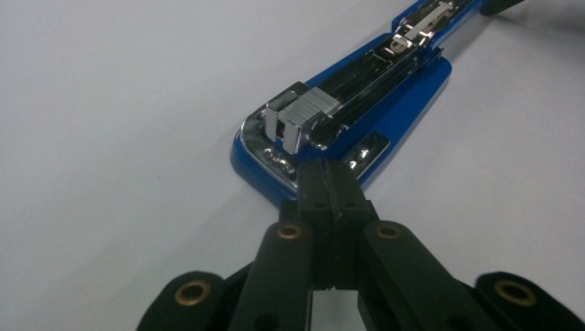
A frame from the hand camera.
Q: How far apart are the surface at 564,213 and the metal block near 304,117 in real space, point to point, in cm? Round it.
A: 13 cm
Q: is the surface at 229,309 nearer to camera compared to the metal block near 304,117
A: yes
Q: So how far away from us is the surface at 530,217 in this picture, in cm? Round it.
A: 13 cm
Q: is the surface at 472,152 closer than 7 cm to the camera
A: no
